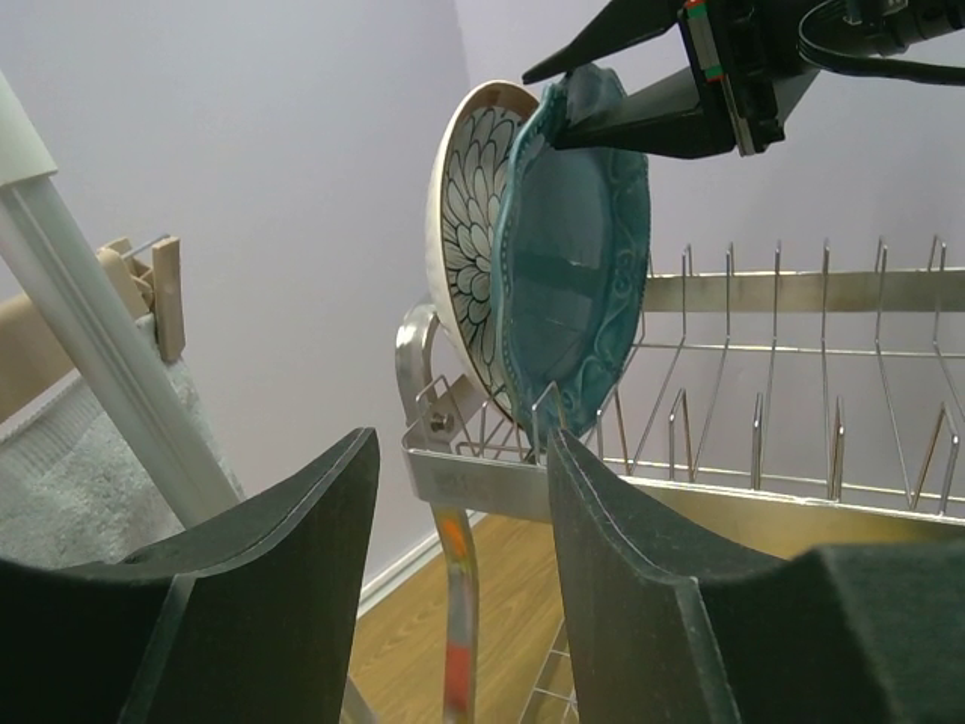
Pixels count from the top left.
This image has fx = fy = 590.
Tell me the sideways distance I'd have to cover to line up with the grey towel at 79,498. Use centimeters. Leave out the unit. Count right as positive.
Answer:
-12.3
Left or right of the claw is the teal plate at 570,240?
Answer:
right
Along the gripper's axis, how far is the teal plate at 570,240 ahead of the jaws? Use centimeters. Leave out the unit.
Answer:
18.2
